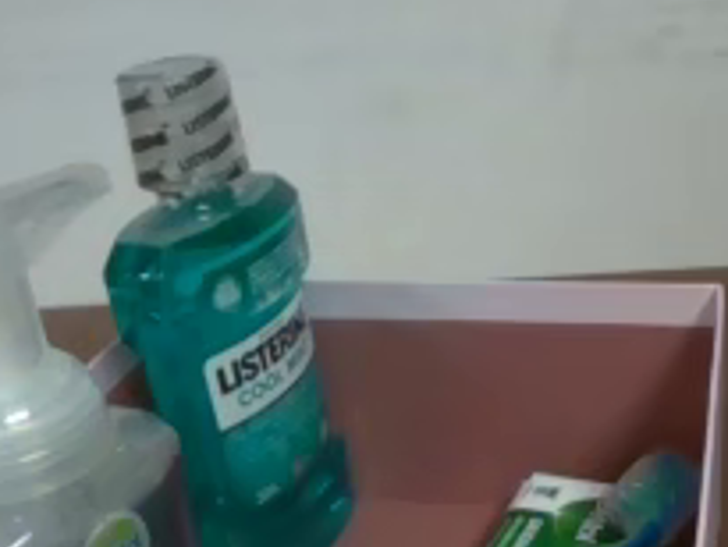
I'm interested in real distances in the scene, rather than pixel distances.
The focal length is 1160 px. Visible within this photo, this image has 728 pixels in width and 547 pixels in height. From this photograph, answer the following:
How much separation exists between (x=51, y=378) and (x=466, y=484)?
192 mm

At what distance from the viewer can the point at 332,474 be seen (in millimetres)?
415

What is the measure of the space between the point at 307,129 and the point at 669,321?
0.293m

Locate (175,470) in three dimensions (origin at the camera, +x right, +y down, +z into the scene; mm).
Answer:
(-49, 53, 312)

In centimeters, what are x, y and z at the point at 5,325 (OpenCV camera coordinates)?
(-7.9, 1.2, 27.2)

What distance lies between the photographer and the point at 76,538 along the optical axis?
0.276m

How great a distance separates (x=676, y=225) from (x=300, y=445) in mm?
299

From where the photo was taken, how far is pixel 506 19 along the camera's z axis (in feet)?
1.904

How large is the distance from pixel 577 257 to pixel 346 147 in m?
0.136

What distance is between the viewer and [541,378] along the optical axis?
39.6cm

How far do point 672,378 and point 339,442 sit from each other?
4.97 inches

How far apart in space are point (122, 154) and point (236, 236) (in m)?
0.306

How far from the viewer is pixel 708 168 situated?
59.4 cm

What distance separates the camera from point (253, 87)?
615 millimetres

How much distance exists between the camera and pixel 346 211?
0.634 metres

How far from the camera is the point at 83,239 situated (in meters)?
0.663

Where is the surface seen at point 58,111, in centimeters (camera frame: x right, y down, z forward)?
(-15.4, -8.1, 63.5)

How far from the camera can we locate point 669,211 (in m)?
0.606
